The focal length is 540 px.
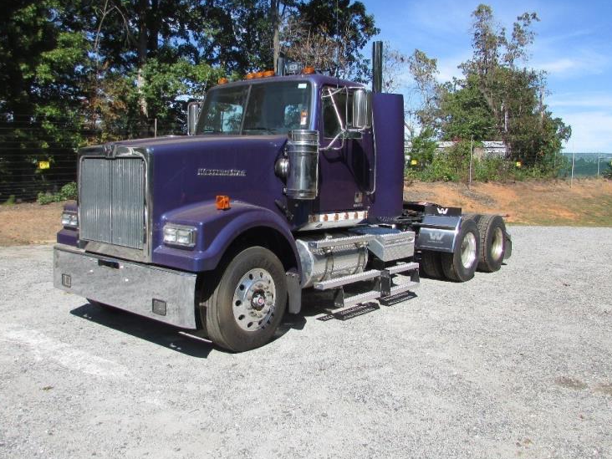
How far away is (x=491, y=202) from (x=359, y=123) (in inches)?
681

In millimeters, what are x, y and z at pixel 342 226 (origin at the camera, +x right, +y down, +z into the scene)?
(447, -34, 6785)

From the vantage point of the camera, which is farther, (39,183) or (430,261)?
(39,183)

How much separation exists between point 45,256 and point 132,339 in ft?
17.1

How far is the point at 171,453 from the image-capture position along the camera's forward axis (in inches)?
130

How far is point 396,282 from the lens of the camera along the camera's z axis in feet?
27.9

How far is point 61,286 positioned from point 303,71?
3.57 metres

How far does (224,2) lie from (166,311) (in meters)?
19.9

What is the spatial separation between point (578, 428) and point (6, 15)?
1634 centimetres

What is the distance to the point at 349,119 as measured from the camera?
6.25 m

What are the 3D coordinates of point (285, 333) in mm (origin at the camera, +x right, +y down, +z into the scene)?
(-216, 1068, 5646)

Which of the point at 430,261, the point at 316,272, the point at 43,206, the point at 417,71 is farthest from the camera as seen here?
the point at 417,71

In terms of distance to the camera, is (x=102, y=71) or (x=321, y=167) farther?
(x=102, y=71)

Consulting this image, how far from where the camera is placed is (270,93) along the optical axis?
608 centimetres

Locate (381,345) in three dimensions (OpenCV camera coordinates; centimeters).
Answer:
(73, 113, 539)

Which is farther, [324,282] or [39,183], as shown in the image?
[39,183]

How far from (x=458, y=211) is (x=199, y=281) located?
558 centimetres

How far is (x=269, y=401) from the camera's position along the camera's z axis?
4.05 m

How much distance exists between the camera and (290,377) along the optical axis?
451 cm

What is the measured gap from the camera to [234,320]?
477cm

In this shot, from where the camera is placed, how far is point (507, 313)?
6.83m

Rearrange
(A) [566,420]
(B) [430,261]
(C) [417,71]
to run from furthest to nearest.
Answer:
1. (C) [417,71]
2. (B) [430,261]
3. (A) [566,420]

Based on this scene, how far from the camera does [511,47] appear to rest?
32.4 meters
